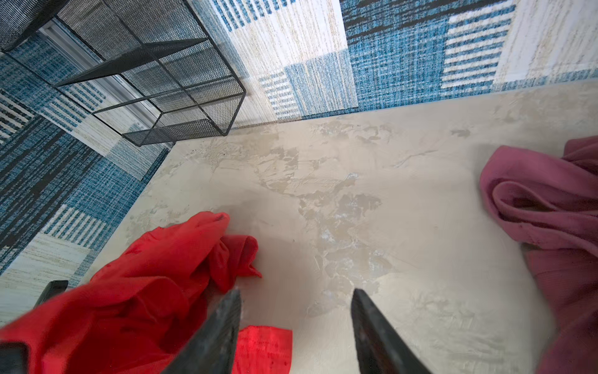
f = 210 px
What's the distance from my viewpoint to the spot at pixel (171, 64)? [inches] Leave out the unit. 19.0
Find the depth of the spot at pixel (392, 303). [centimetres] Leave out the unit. 23.2
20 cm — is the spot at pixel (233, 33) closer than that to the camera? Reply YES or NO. NO
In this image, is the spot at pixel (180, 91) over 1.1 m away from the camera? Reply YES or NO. NO
